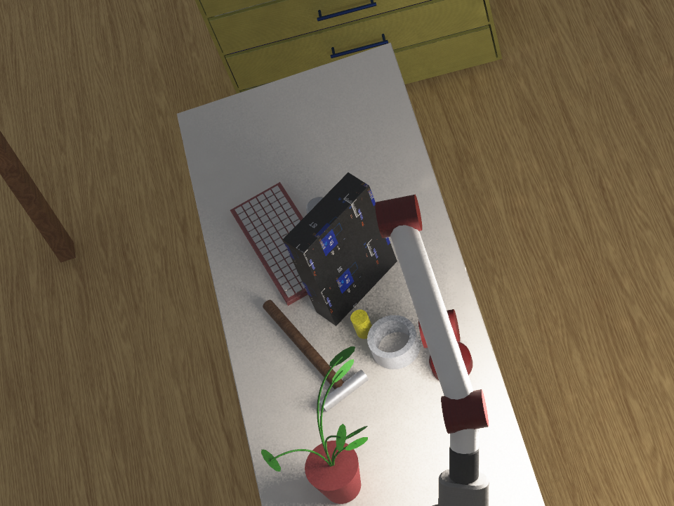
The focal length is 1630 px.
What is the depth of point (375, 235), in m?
3.389
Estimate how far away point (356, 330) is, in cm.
340.4
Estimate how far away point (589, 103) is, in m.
4.618
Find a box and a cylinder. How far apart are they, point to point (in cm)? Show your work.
Box: pixel (340, 249), depth ≈ 331.5 cm
Cylinder: pixel (361, 323), depth ≈ 337.3 cm
Difference in the image plane ≈ 16.0 cm
Depth difference = 337.3 - 331.5 = 5.8 cm
Straight-line distance = √(difference in the image plane² + depth difference²) = √(16.0² + 5.8²) = 17.0 cm
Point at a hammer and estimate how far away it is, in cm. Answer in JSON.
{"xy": [316, 359], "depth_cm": 339.2}
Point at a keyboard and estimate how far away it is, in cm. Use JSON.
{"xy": [267, 235], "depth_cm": 360.6}
